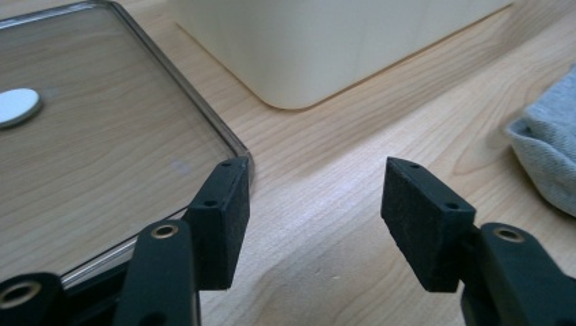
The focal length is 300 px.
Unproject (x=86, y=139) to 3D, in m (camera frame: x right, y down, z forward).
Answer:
(-0.119, -0.014, 0.173)

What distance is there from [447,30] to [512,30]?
69 millimetres

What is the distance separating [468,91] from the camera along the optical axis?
195 mm

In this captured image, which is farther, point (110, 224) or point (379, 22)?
point (379, 22)

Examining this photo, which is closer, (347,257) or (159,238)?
(159,238)

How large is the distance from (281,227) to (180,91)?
123 mm

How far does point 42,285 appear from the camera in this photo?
52 mm

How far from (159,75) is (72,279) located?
5.84 inches

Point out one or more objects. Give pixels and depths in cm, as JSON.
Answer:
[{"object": "lid", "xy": [102, 155], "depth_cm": 16.4}, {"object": "sock", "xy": [550, 151], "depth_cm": 13.5}]

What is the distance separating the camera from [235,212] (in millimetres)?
82

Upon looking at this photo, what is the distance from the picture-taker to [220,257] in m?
0.07

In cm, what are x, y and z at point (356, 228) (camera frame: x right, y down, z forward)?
(3.1, 3.0, 13.4)

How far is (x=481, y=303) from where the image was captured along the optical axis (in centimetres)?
6.2

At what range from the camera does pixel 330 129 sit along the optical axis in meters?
0.17

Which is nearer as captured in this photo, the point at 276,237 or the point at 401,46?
the point at 276,237

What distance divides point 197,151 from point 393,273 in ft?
0.38

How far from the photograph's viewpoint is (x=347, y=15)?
14.9 cm

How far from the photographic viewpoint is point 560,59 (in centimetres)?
21.6
